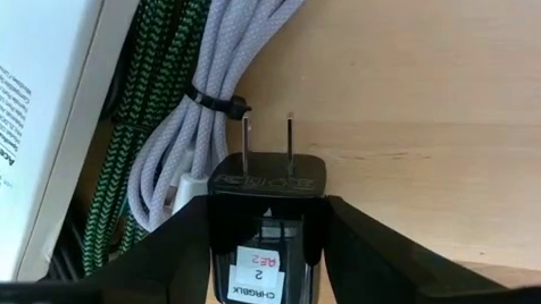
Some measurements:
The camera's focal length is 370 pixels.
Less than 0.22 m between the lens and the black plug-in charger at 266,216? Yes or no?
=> yes
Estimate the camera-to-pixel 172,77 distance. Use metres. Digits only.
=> 0.110
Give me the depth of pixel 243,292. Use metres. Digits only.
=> 0.103
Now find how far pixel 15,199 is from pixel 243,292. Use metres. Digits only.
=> 0.072
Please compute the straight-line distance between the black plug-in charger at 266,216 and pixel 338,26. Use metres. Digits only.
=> 0.057
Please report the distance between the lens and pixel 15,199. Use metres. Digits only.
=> 0.102
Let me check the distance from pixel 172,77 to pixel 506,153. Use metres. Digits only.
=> 0.097
